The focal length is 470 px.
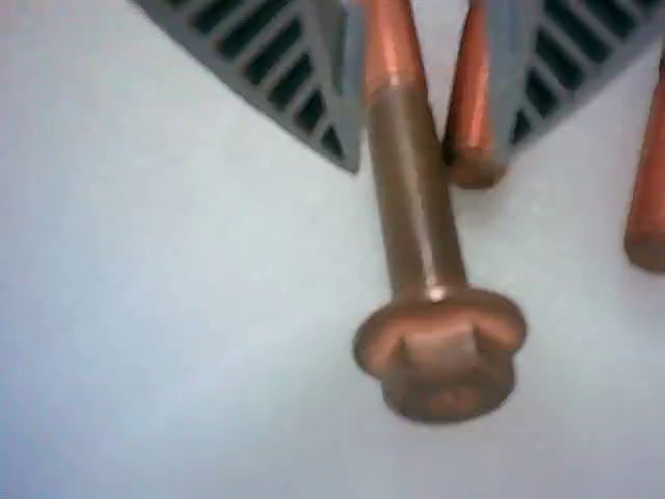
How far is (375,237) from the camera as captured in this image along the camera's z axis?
0.462 ft

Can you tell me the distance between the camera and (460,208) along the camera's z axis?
0.439 ft

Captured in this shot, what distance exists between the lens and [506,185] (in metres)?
0.129

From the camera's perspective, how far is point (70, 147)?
13.0cm

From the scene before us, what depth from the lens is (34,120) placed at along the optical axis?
0.416 ft

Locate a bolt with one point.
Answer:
(416, 230)
